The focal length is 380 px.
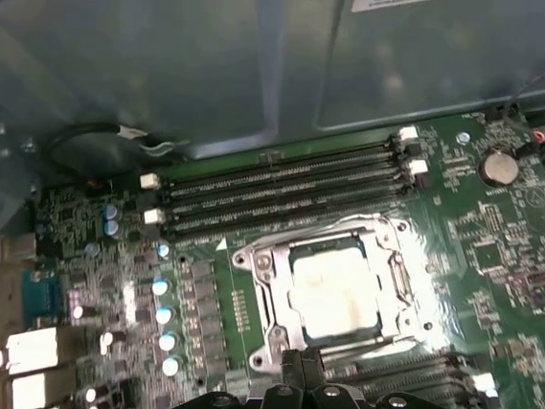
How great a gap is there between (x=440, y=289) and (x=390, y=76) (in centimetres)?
11.9

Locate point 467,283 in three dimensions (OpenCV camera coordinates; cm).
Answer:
(11.1, 4.5, 21.1)

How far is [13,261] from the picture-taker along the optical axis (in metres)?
0.19

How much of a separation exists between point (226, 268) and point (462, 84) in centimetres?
16.5

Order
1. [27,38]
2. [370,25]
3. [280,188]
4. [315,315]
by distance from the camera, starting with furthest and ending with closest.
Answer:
[280,188] → [315,315] → [370,25] → [27,38]

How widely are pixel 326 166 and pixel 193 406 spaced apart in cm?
15.9

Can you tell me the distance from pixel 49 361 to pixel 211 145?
0.451ft

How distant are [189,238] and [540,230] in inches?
8.10

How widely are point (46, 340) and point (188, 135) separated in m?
0.12

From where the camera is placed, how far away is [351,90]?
0.627 feet

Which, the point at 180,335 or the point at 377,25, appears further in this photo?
the point at 180,335

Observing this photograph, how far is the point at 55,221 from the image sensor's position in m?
0.22

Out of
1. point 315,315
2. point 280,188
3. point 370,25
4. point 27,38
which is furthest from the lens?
point 280,188

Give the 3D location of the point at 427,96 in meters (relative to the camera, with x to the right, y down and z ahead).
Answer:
(0.086, -0.060, 0.210)

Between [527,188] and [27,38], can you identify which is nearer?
[27,38]

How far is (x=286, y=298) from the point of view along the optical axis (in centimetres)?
20.4

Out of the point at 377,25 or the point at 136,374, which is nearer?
the point at 377,25

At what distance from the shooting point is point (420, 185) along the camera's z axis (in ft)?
0.69

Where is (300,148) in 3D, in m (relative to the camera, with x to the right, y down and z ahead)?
(0.017, -0.034, 0.232)

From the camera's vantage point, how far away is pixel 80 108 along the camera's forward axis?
0.16 metres

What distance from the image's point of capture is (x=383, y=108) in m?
0.22

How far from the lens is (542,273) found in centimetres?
20.1

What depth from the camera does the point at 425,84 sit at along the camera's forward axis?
198 millimetres
